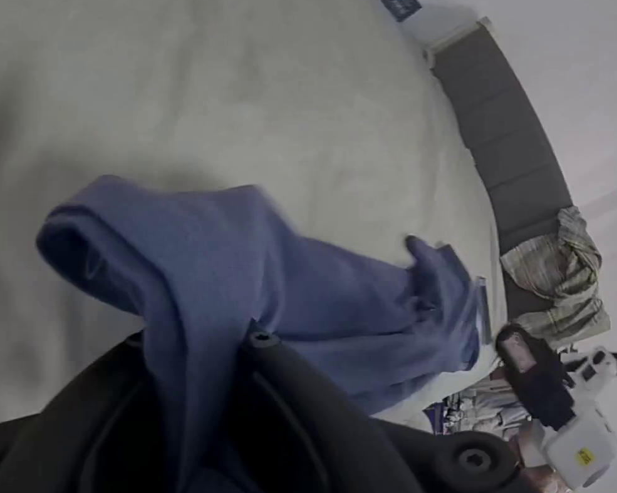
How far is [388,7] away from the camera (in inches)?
45.58

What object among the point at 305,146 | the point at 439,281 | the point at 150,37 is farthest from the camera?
the point at 439,281

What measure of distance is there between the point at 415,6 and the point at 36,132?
4.798 ft

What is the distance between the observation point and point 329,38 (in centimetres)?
46.2

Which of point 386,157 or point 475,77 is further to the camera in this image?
point 475,77

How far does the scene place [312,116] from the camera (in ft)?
1.152

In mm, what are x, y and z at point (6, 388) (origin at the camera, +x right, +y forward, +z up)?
(-118, 108, -71)

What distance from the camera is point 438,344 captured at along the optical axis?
391mm

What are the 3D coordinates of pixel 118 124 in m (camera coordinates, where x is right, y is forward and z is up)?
(-0.105, 0.169, 0.067)

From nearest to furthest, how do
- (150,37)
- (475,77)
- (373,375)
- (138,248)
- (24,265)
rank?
(138,248) → (24,265) → (150,37) → (373,375) → (475,77)

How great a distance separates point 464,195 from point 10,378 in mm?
952

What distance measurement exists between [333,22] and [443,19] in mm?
1046

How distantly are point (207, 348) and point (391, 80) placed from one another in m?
0.708

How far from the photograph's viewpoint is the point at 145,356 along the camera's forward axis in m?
0.080

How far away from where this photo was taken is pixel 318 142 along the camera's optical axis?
34.8 centimetres

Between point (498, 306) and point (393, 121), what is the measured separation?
64.4 cm

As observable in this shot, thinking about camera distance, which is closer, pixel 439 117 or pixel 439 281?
pixel 439 281

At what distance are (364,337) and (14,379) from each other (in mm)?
238

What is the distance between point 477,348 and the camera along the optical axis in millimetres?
530

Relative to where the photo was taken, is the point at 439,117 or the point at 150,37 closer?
the point at 150,37

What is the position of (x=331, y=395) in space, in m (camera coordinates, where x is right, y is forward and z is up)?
(0.007, 0.076, -0.032)

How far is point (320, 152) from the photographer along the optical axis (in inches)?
13.73

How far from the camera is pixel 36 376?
0.395 feet
